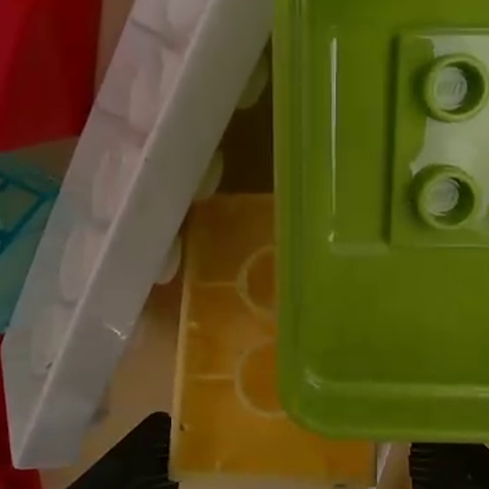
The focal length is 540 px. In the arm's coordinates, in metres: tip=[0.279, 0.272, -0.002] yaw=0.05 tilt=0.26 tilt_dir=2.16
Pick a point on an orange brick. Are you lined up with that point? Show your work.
Orange brick: at (220, 384)
Spot straight below the gripper: (296, 439)
Error right in the picture ≈ -0.011 m
Error up in the picture ≈ 0.014 m
Picture right, in the arm's axes = (cos(yaw), sin(yaw)) = (cos(0.05), sin(0.05)) = (0.999, 0.050)
Picture up, in the arm's axes = (-sin(yaw), cos(yaw)) = (-0.050, 0.999)
Move = error right * picture right + error up * picture up = -0.011 * (0.999, 0.050) + 0.014 * (-0.050, 0.999) = (-0.012, 0.013) m
New position = tip + move = (0.279, 0.272) + (-0.012, 0.013) = (0.267, 0.285) m
Length of the move = sqrt((-0.012)^2 + 0.013^2) = 0.018 m
Lined up (within 0.02 m)? 0.018 < 0.02, so yes
